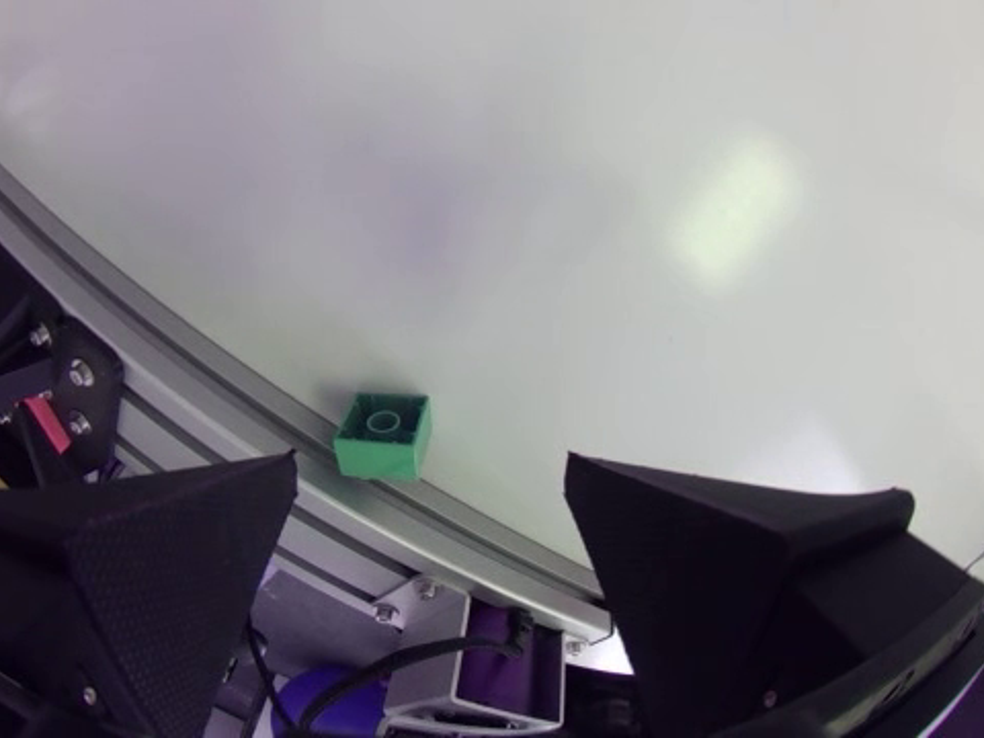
### Planning a pinch grasp on the loose green brick: how wide is it?
Options: 20 millimeters | 6 millimeters | 11 millimeters | 35 millimeters
35 millimeters

### Can you tell how far the loose green brick is from the camera?
Options: 43 millimeters | 109 millimeters | 68 millimeters | 175 millimeters
175 millimeters

### I want to know how far the metal frame rail is from the camera.
Options: 171 millimeters | 102 millimeters
171 millimeters

